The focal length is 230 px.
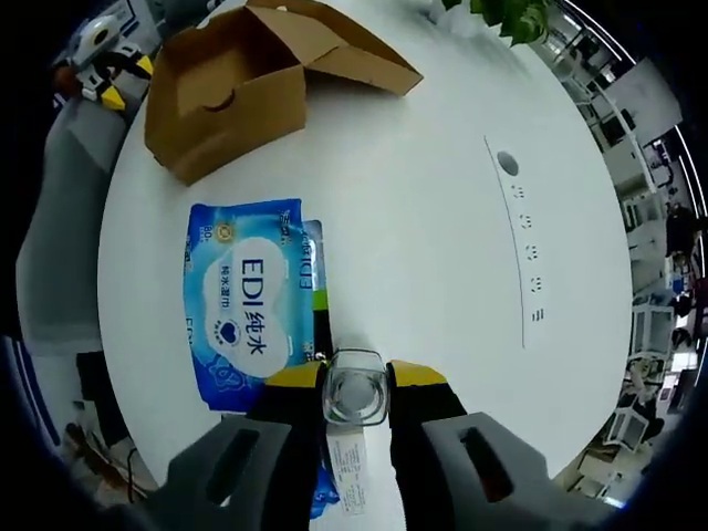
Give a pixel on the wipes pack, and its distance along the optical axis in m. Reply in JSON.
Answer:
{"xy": [249, 304], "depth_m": 0.164}

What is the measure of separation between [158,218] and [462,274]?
348 millimetres

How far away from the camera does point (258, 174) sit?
0.710ft

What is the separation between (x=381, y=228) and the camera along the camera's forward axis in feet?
0.729

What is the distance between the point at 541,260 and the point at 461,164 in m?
0.171

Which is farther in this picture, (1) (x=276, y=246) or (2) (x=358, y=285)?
(2) (x=358, y=285)

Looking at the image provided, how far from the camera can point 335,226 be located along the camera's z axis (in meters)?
0.218

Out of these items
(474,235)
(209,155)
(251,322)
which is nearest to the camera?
(251,322)

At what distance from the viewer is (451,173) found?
9.53 inches

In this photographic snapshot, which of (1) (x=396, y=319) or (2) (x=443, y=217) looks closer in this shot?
(1) (x=396, y=319)

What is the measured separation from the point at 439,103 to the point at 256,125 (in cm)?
24.7

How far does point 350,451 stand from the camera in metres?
0.132

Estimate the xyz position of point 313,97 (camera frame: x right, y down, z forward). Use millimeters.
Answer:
(-52, -206, 238)

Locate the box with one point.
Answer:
(227, 94)

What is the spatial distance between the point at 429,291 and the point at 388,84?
0.771 feet

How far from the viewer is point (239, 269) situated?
0.549ft

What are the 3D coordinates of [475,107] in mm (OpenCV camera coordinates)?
(187, -240, 269)

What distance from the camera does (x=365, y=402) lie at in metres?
0.086

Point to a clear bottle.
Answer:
[356, 396]

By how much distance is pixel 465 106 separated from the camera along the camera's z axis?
267 mm
